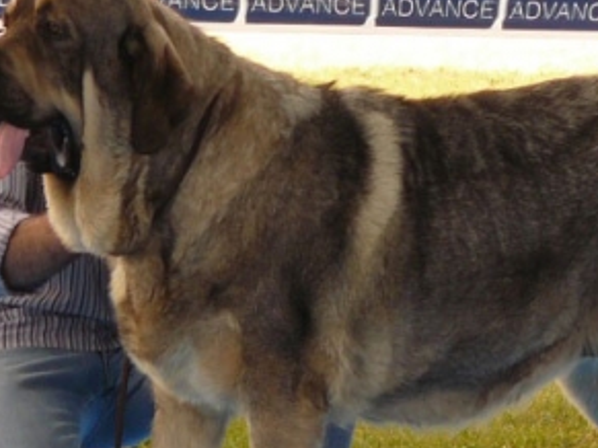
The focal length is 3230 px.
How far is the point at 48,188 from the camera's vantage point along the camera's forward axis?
6.69 m

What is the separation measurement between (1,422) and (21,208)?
1.61ft

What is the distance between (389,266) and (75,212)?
2.29 feet

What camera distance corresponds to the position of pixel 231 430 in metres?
10.7

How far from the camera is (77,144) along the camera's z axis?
256 inches

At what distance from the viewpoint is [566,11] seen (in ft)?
34.1

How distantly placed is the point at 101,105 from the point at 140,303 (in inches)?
18.2

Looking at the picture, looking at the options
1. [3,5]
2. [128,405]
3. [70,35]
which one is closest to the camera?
[70,35]

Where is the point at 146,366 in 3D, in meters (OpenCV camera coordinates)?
(-0.32, 0.30, 6.74)

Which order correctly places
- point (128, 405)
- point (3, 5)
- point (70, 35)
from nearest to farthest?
point (70, 35), point (128, 405), point (3, 5)

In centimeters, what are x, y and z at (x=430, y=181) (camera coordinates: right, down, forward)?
(29, -9, 699)

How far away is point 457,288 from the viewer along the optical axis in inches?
276

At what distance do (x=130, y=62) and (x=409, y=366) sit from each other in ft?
3.37

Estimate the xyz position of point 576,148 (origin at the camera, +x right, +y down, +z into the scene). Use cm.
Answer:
(62, -17, 716)

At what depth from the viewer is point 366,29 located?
1007 centimetres

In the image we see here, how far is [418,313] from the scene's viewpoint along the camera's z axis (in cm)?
694

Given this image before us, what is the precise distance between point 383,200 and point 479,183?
31cm

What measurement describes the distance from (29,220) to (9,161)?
736 millimetres

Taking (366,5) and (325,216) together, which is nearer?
(325,216)

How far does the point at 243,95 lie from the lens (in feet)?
22.1

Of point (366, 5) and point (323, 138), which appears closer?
point (323, 138)

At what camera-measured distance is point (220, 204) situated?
6626mm

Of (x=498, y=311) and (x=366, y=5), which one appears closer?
(x=498, y=311)
